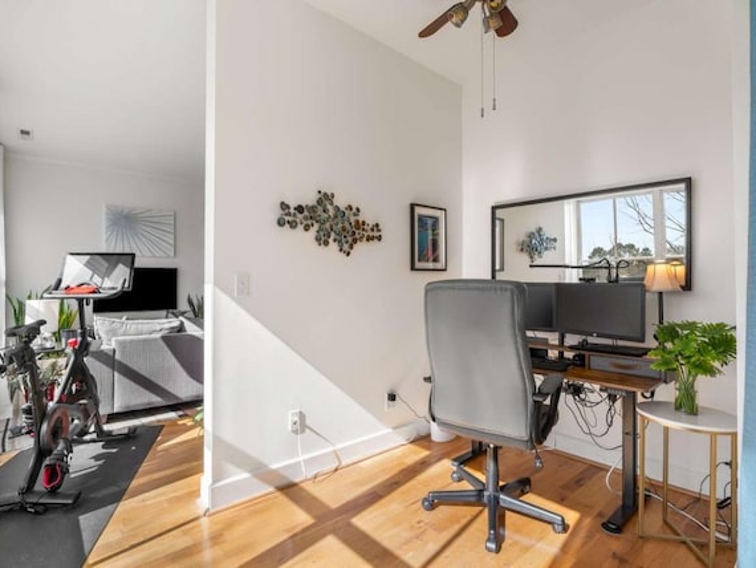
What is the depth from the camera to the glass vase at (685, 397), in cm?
177.4
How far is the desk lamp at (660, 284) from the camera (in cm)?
216.4
